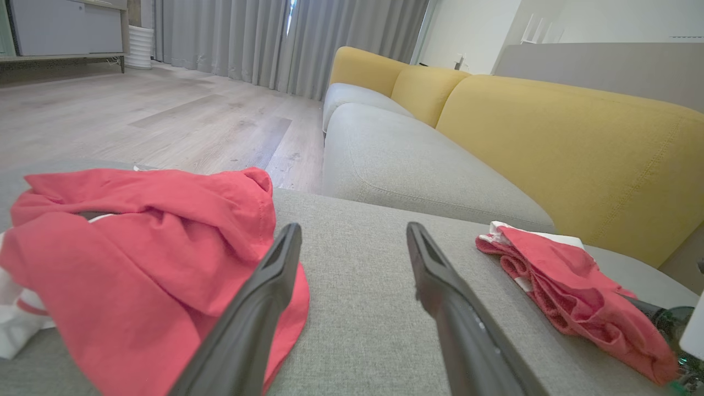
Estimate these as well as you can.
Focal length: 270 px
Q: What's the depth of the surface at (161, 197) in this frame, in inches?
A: From the viewpoint of this photo, the surface at (161, 197) is 6.6in away.
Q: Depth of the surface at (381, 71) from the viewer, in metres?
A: The range from the camera to the surface at (381, 71) is 2.458m.
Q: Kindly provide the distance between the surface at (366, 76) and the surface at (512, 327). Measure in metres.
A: The estimated distance from the surface at (512, 327) to the surface at (366, 76) is 2.621m.
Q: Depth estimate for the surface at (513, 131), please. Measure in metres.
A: In this image, the depth of the surface at (513, 131) is roughly 0.939m.
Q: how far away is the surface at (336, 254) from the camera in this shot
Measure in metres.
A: In this image, the depth of the surface at (336, 254) is roughly 0.250m.
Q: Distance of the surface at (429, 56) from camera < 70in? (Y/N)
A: N.
